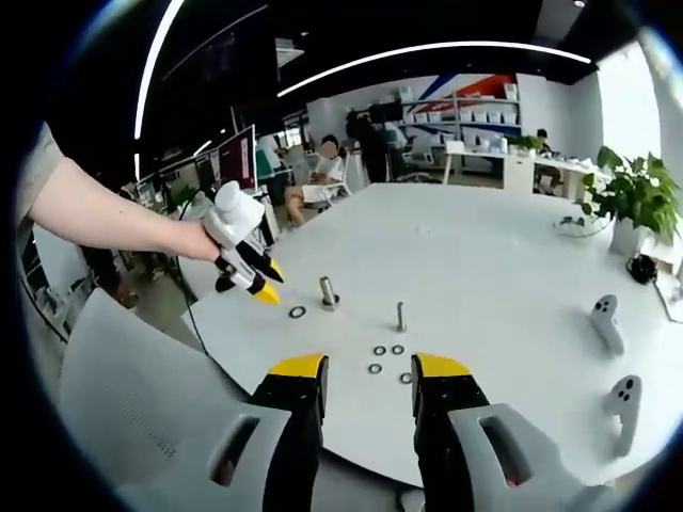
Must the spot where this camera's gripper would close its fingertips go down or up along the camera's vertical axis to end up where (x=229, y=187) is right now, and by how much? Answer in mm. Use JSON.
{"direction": "up", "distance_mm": 144}

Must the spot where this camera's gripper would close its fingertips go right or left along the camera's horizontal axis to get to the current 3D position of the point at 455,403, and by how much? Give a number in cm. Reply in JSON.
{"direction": "right", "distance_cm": 2.2}

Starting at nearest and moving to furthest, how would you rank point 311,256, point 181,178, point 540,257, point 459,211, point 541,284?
point 541,284, point 540,257, point 311,256, point 459,211, point 181,178

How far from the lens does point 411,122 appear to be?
4751mm

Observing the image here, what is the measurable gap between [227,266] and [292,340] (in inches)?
6.52

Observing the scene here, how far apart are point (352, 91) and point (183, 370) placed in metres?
6.524

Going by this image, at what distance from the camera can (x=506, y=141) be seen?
91.76 inches

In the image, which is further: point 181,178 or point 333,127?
point 333,127

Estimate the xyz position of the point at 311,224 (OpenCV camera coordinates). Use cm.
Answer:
(-18.3, -12.2, 82.4)

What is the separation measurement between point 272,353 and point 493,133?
5414 mm

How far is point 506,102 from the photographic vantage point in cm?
325.8

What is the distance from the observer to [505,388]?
0.212 meters

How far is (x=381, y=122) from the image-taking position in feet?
11.905

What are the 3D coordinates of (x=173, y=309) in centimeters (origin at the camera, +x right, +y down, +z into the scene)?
(-183.0, 51.6, 160.4)

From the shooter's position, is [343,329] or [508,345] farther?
[343,329]

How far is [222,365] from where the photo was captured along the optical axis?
1.019 ft

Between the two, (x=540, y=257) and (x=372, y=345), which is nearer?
(x=372, y=345)

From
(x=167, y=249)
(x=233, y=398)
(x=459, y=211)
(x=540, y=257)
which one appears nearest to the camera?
(x=167, y=249)

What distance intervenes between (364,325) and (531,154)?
328.8 cm

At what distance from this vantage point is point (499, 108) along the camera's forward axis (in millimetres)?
3420

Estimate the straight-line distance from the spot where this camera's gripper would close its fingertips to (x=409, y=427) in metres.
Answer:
0.169

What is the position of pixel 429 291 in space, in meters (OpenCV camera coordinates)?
(0.130, 0.065, 0.409)

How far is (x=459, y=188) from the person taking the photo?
983mm

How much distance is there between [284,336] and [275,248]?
0.401 metres

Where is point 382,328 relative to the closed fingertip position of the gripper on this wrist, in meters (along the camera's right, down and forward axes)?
(0.025, 0.059, 0.226)

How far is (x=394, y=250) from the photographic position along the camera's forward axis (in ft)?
1.855

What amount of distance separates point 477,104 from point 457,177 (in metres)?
2.021
